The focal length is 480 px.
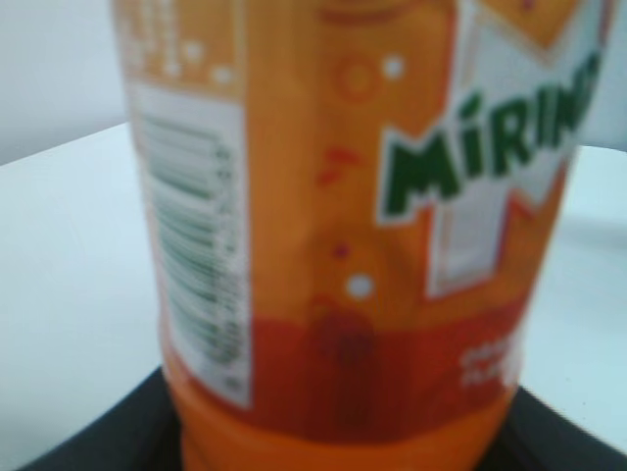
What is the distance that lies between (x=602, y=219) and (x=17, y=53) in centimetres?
52.2

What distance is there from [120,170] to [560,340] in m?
0.335

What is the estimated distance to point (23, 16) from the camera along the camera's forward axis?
457 mm

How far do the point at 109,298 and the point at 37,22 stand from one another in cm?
34.9

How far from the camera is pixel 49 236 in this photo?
301 mm

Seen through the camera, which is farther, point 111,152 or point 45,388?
point 111,152

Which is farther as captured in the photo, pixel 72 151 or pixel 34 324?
pixel 72 151

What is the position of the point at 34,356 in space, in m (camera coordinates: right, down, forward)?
(-0.128, 0.061, 0.220)

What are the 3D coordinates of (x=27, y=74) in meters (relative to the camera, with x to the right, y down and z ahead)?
(-0.280, -0.143, 0.471)

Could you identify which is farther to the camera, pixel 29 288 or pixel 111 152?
pixel 111 152

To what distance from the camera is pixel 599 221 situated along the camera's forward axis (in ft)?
1.090

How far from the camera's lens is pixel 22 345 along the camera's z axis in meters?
0.224

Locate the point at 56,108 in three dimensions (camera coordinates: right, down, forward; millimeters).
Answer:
(-266, -116, 496)

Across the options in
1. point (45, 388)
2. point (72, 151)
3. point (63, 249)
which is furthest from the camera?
point (72, 151)

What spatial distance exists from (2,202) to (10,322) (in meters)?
0.123

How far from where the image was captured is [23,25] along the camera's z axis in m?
0.458

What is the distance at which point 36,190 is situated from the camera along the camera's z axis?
0.344 metres

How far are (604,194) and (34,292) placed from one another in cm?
39.8

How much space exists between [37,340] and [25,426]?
0.049 m

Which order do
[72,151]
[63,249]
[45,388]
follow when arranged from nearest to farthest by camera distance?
[45,388]
[63,249]
[72,151]

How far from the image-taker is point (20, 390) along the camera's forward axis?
8.02 inches

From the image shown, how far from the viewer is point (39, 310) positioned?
24.6 centimetres

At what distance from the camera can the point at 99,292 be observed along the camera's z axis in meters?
0.264
